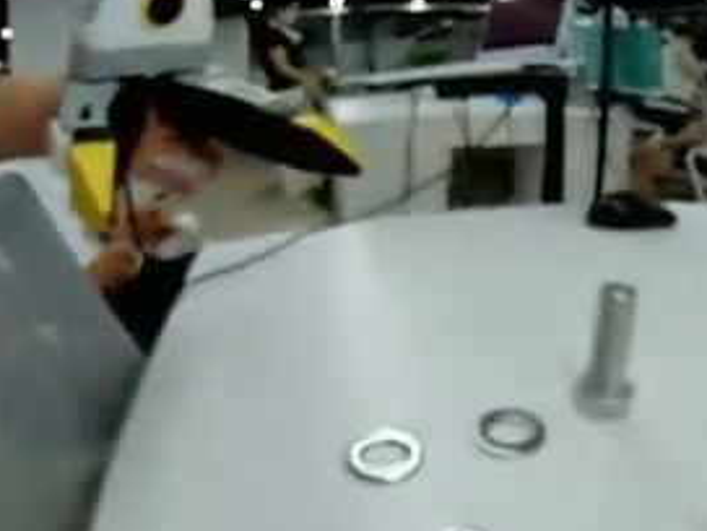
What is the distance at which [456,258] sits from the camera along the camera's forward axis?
1.568 ft

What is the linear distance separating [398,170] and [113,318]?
1959 mm

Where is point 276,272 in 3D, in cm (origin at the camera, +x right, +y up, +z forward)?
(-6.8, -0.4, 49.3)

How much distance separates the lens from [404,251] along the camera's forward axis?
0.51 metres

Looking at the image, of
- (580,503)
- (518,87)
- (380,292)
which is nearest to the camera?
(580,503)

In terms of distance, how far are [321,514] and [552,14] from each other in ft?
2.29

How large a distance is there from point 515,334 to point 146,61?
0.28 m

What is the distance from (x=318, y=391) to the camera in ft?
0.98

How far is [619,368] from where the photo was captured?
0.791ft

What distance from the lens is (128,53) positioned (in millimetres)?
270

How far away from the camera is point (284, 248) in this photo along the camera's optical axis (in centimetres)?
55.0

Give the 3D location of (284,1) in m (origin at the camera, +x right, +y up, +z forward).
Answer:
(-0.765, 2.651, 5.055)

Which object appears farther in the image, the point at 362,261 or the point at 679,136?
the point at 679,136

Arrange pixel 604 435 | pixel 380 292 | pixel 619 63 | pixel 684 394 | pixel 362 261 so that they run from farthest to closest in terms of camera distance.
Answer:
1. pixel 619 63
2. pixel 362 261
3. pixel 380 292
4. pixel 684 394
5. pixel 604 435

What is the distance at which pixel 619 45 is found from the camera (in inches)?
68.06

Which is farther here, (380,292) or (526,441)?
(380,292)

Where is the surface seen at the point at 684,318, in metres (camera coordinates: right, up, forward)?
(0.231, -0.029, 0.337)

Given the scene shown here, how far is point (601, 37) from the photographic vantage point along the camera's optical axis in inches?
69.03

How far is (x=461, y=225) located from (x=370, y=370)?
29.6cm

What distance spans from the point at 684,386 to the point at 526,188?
6.795 ft

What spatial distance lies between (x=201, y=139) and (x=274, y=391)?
0.512ft

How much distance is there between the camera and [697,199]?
1.82 meters

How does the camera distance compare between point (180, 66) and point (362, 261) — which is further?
point (362, 261)
